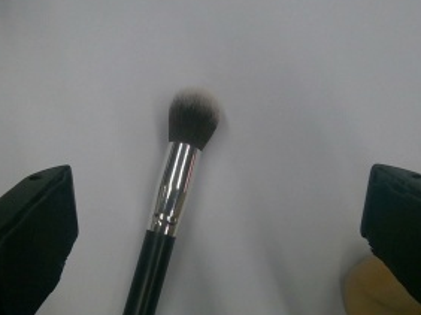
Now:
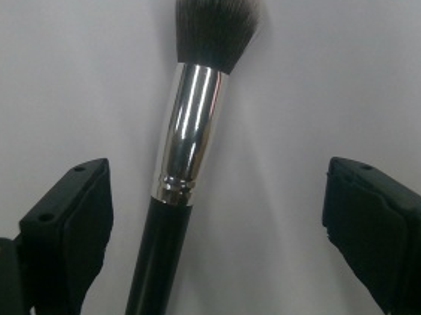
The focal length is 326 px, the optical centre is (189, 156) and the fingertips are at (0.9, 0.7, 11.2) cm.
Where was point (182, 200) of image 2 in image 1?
[169, 231]
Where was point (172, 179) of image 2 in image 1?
[161, 217]
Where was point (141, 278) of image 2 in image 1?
[134, 293]
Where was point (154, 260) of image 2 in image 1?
[146, 278]
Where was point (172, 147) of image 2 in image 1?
[162, 194]
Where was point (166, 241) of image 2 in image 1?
[156, 262]
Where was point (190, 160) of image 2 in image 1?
[174, 203]
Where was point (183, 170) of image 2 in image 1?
[169, 210]
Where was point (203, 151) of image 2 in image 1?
[184, 197]
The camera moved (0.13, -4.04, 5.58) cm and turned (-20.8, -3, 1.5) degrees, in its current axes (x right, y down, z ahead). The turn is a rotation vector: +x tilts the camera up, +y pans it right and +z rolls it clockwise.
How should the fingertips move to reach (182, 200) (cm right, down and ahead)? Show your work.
In image 1: (169, 231)
Lens distortion: small
Without the rotation = (169, 231) rotated by (20.8, 3, -1.5) degrees = (187, 111)
Shift in y = 111 − 200 = -89 px
Pixels from centre = 111 − 156 = -45 px
Depth = (focal length × move down − pixels from centre × move ahead) ÷ shift = (326 × (-4.04) − (-45) × 5.58) ÷ (-89) = (-1317.04 − (-251.1)) ÷ (-89) = -1065.94 ÷ (-89) = 12.0 cm
Right of the camera = (x − centre x) × depth ÷ focal length = (182 − 189) × 12.0 ÷ 326 = -0.3 cm
Down from the camera = (y − centre y) × depth ÷ focal length = (200 − 156) × 12.0 ÷ 326 = 1.6 cm
From the fingertips = (right, down, depth) − fingertips = (-0.3, 1.6, 12.0) − (0.9, 0.7, 11.2) = (-1.2, 0.9, 0.8) cm
Between the fingers? maybe
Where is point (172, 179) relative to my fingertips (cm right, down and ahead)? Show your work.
In image 1: (161, 217)
Lens distortion: small
Without the rotation = (161, 217) rotated by (20.8, 3, -1.5) degrees = (178, 98)
Shift in y = 98 − 179 = -81 px
Pixels from centre = 98 − 156 = -58 px
Depth = (focal length × move down − pixels from centre × move ahead) ÷ shift = (326 × (-4.04) − (-58) × 5.58) ÷ (-81) = (-1317.04 − (-323.64)) ÷ (-81) = -993.4 ÷ (-81) = 12.3 cm
Right of the camera = (x − centre x) × depth ÷ focal length = (172 − 189) × 12.3 ÷ 326 = -0.6 cm
Down from the camera = (y − centre y) × depth ÷ focal length = (179 − 156) × 12.3 ÷ 326 = 0.9 cm
From the fingertips = (right, down, depth) − fingertips = (-0.6, 0.9, 12.3) − (0.9, 0.7, 11.2) = (-1.5, 0.2, 1.1) cm
Between the fingers? maybe
